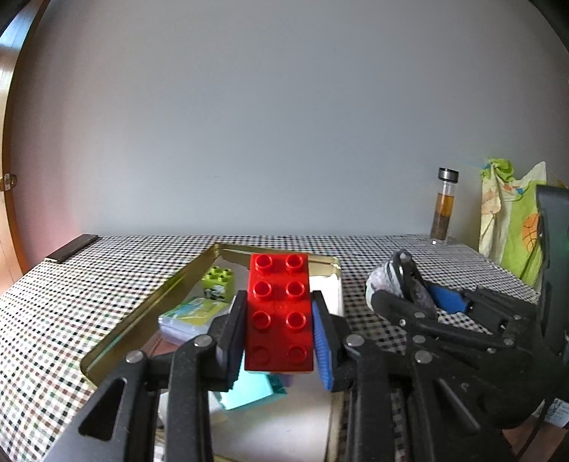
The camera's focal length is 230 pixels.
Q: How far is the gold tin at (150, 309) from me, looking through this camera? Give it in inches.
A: Its depth is about 8.0 inches.
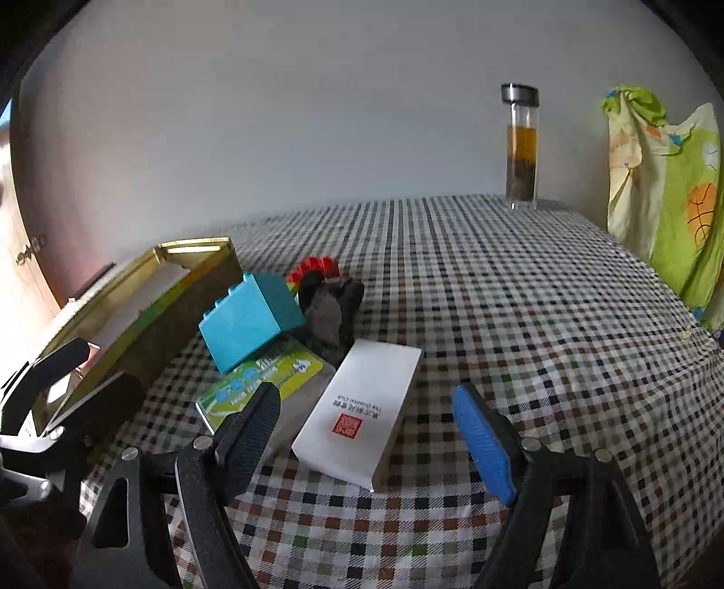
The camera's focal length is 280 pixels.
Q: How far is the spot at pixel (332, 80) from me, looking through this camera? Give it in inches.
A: Its depth is about 13.3 inches.
